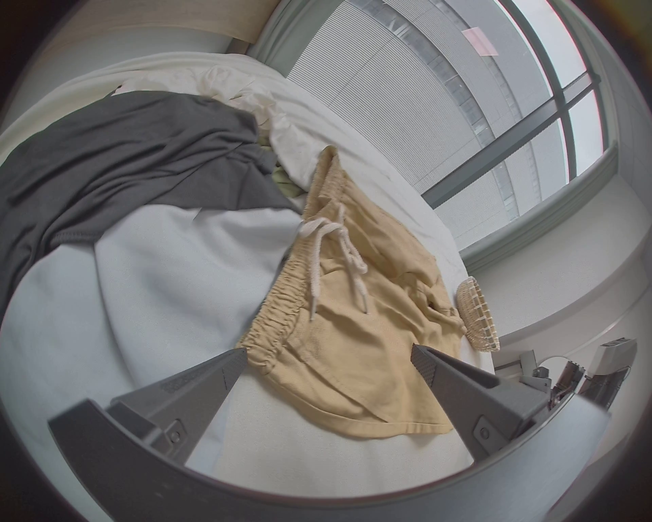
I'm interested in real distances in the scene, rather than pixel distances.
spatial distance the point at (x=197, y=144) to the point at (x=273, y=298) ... 140 millimeters
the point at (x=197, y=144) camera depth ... 106 millimeters
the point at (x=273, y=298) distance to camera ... 135 millimeters
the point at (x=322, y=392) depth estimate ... 120 millimeters
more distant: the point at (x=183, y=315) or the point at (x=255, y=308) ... the point at (x=255, y=308)
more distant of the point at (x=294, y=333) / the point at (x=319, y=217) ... the point at (x=319, y=217)
